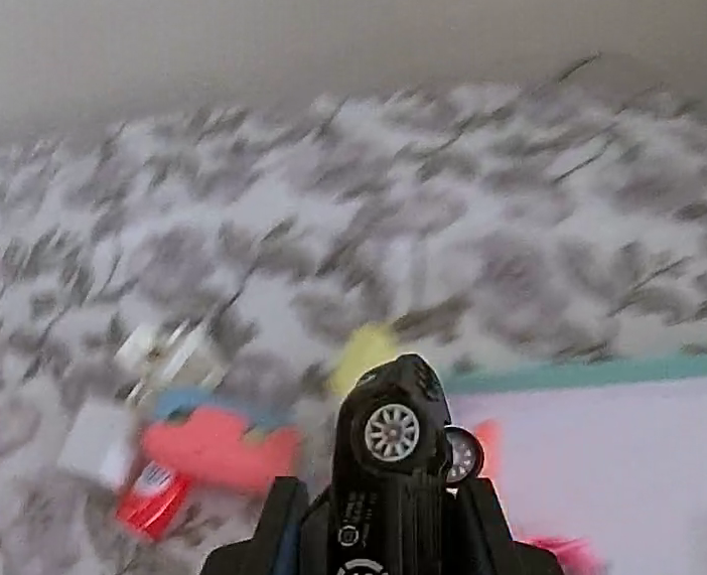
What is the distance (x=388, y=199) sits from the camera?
1.310 ft

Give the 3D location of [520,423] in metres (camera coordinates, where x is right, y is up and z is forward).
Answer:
(0.077, -0.062, 0.275)

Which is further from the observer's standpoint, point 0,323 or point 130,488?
point 0,323

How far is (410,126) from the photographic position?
45.2cm

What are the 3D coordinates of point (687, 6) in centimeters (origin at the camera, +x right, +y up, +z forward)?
(26.7, 23.4, 41.5)

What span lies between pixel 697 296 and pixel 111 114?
0.549 metres

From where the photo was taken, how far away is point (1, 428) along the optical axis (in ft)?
1.104

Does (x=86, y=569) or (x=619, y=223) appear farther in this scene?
(x=619, y=223)

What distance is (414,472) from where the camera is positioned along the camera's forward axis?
0.321 ft

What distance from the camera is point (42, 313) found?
1.303 ft

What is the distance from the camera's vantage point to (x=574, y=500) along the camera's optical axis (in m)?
0.244

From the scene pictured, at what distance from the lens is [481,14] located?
0.463 metres

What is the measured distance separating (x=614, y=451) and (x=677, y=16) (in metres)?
0.372

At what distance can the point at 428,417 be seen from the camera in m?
0.101

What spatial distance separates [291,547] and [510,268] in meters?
0.269

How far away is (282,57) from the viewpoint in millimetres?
518

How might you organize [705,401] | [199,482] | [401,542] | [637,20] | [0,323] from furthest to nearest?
[637,20] → [0,323] → [199,482] → [705,401] → [401,542]

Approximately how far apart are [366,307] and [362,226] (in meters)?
0.065

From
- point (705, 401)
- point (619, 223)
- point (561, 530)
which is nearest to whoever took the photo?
point (561, 530)

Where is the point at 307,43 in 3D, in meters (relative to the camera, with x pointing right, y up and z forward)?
(-0.040, 0.211, 0.506)

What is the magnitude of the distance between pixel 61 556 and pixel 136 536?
0.152 ft

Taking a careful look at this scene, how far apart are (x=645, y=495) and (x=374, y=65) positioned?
406 mm
